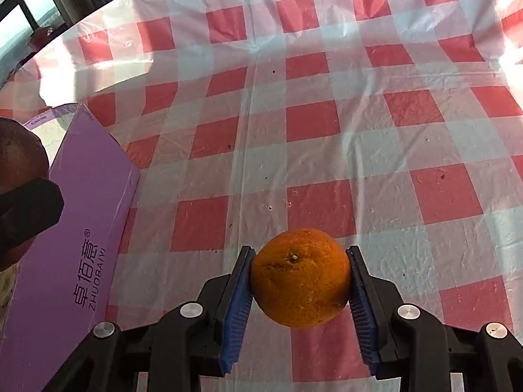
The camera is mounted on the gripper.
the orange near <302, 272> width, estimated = 3.5 cm
